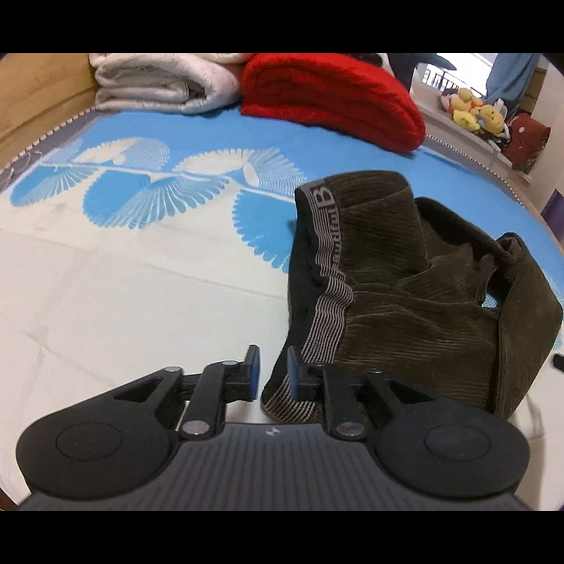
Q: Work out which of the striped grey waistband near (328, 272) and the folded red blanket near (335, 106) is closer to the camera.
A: The striped grey waistband
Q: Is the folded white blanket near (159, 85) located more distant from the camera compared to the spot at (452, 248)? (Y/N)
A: Y
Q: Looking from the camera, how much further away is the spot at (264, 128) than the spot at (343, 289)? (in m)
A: 0.336 m
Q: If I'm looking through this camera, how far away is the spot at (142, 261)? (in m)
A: 0.302 m
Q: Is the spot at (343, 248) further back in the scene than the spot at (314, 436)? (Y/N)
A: Y
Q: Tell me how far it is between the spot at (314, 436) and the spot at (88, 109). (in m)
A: 1.188 m
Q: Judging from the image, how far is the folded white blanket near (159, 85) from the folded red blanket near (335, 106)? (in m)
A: 0.564 m
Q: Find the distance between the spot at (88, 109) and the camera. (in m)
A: 0.636 m
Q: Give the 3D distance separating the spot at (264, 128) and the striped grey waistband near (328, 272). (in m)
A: 0.539 m
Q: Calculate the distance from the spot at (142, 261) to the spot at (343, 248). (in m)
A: 0.255 m
